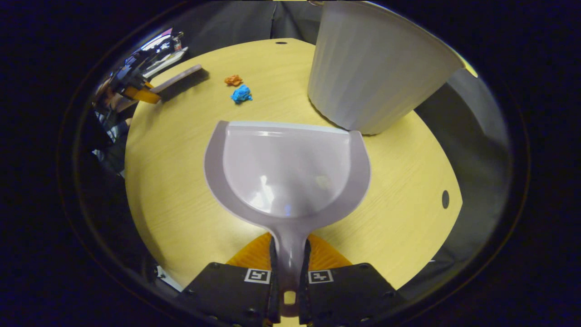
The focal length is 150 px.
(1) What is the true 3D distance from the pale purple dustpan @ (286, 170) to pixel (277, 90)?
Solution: 8.1 inches.
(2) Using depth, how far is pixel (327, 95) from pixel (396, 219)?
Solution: 10.7 inches.
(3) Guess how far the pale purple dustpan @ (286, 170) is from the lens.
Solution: 7.4 inches.
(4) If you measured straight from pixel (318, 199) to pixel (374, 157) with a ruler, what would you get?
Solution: 5.8 inches.
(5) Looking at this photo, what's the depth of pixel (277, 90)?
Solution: 10.5 inches.
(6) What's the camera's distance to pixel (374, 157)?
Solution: 9.3 inches.
